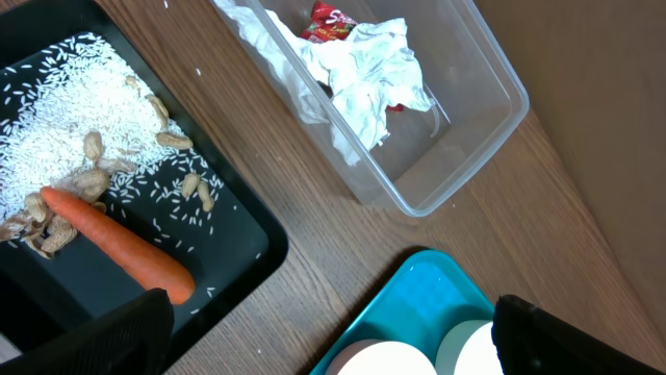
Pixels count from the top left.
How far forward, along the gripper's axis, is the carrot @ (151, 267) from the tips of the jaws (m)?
About 0.139m
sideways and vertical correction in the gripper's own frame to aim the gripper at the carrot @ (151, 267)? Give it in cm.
Left by 14.3cm; down by 9.9cm
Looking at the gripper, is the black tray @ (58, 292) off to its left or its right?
Left
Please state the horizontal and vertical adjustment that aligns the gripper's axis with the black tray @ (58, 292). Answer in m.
Left by 0.217m; down by 0.117m
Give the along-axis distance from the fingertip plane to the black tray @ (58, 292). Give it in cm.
About 12.9cm
